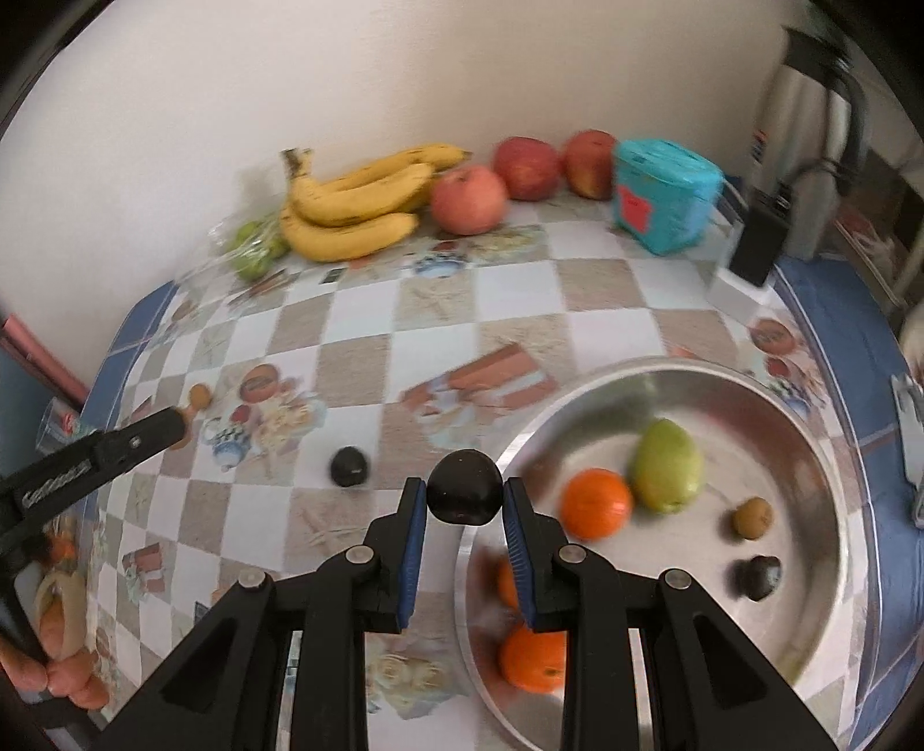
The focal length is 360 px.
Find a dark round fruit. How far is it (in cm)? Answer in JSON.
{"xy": [465, 496], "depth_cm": 11.6}
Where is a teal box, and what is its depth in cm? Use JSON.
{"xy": [663, 196], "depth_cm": 20.8}
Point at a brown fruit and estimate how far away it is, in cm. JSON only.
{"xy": [752, 518], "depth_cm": 13.2}
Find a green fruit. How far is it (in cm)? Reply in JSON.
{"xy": [666, 465], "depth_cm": 14.9}
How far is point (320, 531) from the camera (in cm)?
20.4
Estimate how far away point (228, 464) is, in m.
0.246
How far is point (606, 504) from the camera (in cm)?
15.2
